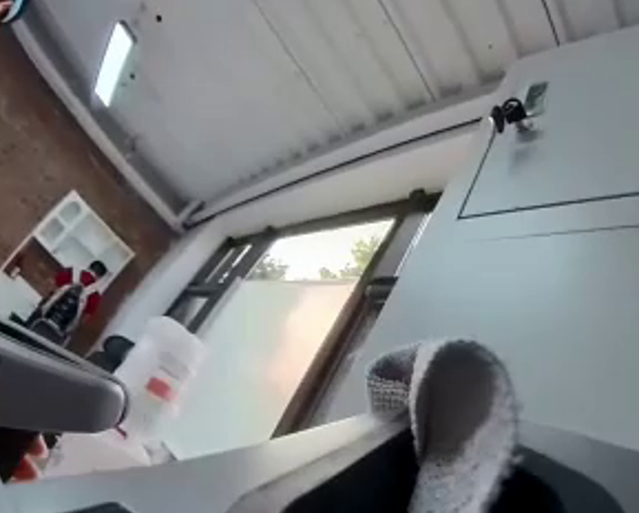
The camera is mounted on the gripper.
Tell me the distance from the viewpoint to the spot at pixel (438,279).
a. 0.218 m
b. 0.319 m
a. 0.218 m
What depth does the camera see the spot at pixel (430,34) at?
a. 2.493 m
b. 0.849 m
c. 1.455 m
c. 1.455 m
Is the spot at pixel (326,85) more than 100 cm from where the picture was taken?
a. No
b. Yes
b. Yes
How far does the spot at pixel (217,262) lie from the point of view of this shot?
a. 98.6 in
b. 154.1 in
b. 154.1 in
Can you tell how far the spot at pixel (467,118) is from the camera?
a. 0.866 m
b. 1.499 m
b. 1.499 m
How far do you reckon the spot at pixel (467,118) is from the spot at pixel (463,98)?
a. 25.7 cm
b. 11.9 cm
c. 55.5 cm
b. 11.9 cm
